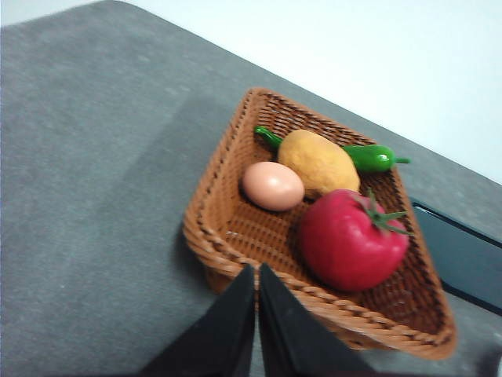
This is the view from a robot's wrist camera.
Prompt: Where in 3D space is the egg, relative to the camera? Use the camera axes x right, y down, z forward and give the answer in cm.
Response: (1.4, -0.2, 31.0)

Prompt: What would the coordinates of the green pepper be in the camera's reference frame (x right, y down, z forward), in cm?
Response: (12.5, -3.5, 39.8)

